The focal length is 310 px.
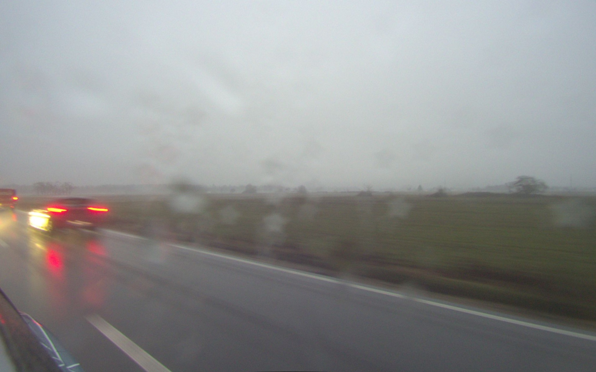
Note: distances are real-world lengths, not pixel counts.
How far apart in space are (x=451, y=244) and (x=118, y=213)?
1412cm

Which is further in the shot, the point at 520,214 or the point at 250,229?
the point at 520,214

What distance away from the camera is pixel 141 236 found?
1254 cm

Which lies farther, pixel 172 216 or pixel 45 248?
pixel 172 216

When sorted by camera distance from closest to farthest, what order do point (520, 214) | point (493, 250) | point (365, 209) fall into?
point (493, 250) → point (520, 214) → point (365, 209)

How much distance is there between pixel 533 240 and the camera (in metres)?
15.2

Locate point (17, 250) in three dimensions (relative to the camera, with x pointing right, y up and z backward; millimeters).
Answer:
(-7298, -1675, -8183)

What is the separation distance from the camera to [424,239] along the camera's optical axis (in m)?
16.2

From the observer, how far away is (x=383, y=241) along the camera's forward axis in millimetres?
15853

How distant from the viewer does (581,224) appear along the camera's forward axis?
22574 mm

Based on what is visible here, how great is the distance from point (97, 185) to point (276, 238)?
8.97 m

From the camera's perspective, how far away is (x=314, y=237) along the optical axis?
1748cm

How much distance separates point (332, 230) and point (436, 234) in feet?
20.1

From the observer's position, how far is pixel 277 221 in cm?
2696

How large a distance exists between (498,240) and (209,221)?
21.6 metres

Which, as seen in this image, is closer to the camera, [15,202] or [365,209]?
[15,202]

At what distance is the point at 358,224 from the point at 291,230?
6.09 meters

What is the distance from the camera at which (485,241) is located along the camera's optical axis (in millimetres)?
14793

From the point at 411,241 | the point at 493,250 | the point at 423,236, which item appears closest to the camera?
the point at 493,250

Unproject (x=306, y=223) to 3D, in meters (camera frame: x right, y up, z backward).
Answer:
(1.10, -3.02, -25.22)

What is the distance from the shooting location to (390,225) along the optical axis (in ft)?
76.1

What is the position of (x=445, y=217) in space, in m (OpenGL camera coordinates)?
(15.00, -3.14, -30.46)

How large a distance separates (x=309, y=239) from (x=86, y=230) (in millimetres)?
10250
